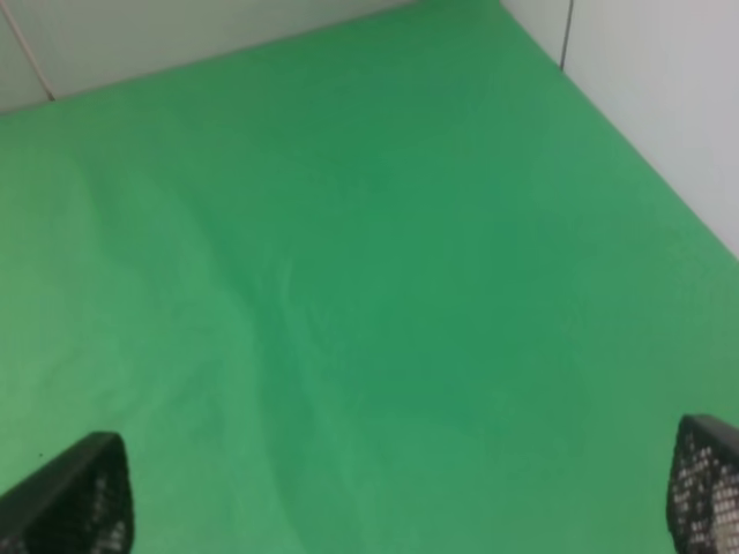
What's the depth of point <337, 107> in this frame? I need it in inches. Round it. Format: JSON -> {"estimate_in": 23}
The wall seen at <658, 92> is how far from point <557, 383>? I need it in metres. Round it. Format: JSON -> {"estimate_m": 0.21}
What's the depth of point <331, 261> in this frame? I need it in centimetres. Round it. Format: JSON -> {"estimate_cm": 46}
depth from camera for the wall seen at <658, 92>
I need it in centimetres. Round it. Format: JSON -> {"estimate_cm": 46}
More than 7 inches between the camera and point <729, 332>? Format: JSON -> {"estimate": true}
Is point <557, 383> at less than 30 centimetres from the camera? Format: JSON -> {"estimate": false}
